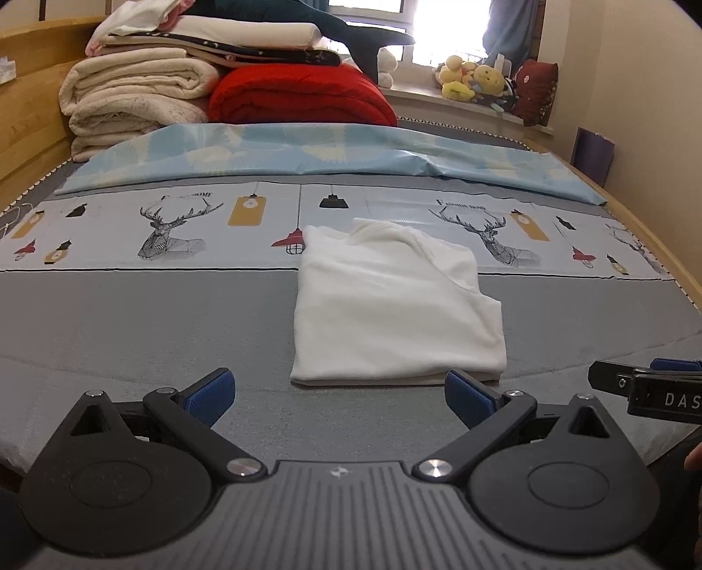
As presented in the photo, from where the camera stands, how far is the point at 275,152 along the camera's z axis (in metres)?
0.77

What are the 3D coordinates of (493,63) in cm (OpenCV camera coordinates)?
(91.3, -139.5, 144.6)

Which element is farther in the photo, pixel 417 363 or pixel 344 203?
pixel 344 203

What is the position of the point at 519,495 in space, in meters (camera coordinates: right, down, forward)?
(0.034, 0.039, 0.047)

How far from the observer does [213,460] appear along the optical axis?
0.201ft

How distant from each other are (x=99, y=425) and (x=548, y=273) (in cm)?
63.5

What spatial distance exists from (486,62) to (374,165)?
4.996ft

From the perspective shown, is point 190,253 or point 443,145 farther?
point 443,145

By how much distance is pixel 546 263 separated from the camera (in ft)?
1.76

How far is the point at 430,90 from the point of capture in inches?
55.65

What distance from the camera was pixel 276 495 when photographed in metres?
0.05

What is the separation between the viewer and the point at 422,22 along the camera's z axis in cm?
161.5

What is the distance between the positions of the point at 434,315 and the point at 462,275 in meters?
0.10

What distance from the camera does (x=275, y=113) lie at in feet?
2.69

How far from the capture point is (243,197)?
24.46 inches

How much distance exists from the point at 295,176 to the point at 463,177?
44.9 cm

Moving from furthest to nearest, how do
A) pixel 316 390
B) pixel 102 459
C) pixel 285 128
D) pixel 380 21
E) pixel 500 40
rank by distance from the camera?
1. pixel 380 21
2. pixel 500 40
3. pixel 285 128
4. pixel 316 390
5. pixel 102 459

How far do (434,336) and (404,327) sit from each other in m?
0.03

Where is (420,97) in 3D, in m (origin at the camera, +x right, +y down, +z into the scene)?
(0.352, -0.886, 1.244)

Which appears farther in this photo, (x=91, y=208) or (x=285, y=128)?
(x=285, y=128)

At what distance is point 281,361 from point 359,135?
0.75 m

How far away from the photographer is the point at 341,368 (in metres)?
0.32

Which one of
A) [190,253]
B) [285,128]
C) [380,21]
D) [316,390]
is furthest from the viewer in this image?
[380,21]
